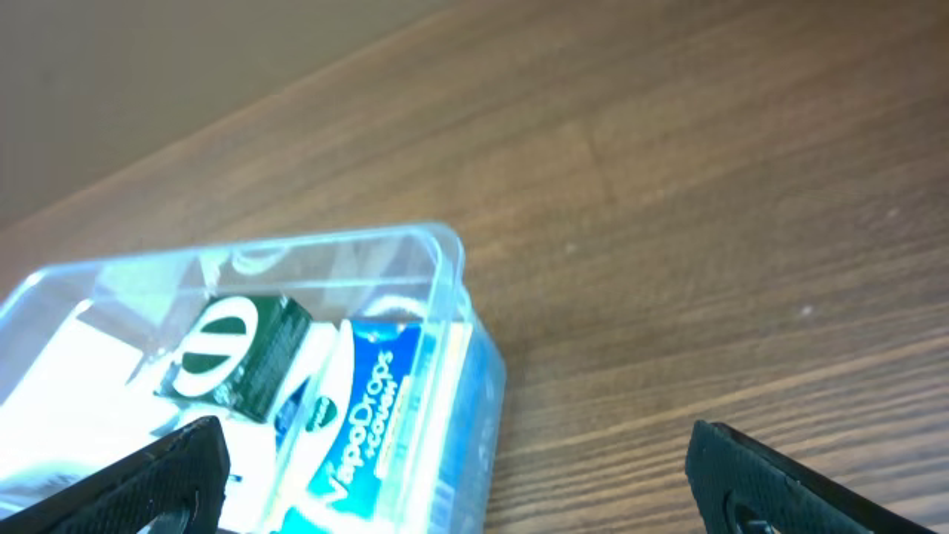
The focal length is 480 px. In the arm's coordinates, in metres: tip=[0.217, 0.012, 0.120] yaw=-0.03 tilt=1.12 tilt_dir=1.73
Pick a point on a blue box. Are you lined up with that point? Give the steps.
Blue box: at (364, 408)
Spot straight below the gripper: below the picture
Offset right in the picture ≈ -0.094 m
Offset up in the picture ≈ 0.055 m
Picture right, in the arm's axes = (cos(yaw), sin(yaw)) = (cos(-0.03), sin(-0.03)) = (1.000, -0.030)
Picture up, in the arm's axes = (-sin(yaw), cos(yaw)) = (0.030, 1.000)
Move = offset right × picture right + offset up × picture up = -0.094 × (1.000, -0.030) + 0.055 × (0.030, 1.000) = (-0.092, 0.058) m
Target = tip + move = (0.217, 0.012) + (-0.092, 0.058) = (0.125, 0.070) m
Distance to move = √((-0.092)² + 0.058²) = 0.109 m
Lined up (within 0.02 m)? 0.109 ≥ 0.02, so no
